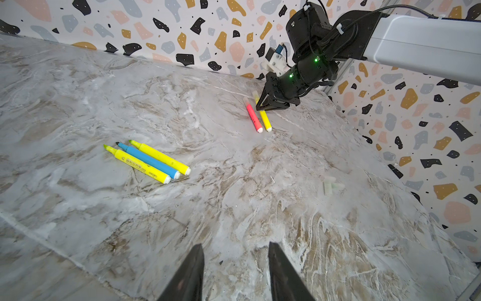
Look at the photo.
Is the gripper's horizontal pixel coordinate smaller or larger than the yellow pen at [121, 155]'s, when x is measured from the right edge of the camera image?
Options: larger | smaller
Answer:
smaller
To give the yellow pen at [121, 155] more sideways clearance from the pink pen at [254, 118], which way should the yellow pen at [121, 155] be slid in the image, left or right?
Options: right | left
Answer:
left
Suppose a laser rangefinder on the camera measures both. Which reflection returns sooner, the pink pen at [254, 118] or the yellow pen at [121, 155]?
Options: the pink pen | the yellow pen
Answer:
the yellow pen
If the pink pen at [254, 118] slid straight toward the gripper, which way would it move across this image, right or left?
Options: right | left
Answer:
left
